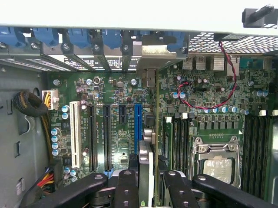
Please report the distance between the lens and point (116, 145). -> Approx. 0.239 m
Please report the distance between the lens and point (95, 169). -> Approx. 0.236 m
what depth is point (130, 79) at -> Approx. 0.243 m
